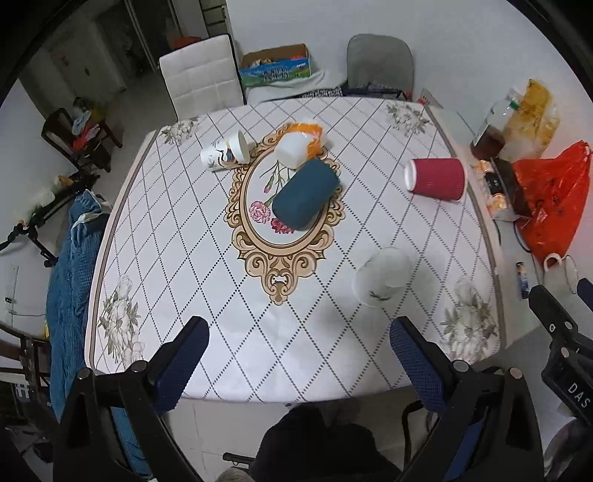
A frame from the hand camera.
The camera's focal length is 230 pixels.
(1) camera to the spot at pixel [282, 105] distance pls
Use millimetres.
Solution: roughly 528 millimetres
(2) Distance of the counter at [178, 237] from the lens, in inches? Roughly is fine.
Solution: roughly 15 inches
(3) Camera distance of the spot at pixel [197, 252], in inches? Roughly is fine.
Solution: roughly 15 inches
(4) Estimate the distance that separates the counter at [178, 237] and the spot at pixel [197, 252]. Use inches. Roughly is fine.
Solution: roughly 2 inches
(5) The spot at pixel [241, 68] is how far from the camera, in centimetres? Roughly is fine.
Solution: roughly 86 centimetres
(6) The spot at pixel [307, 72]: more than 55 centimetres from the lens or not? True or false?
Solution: true
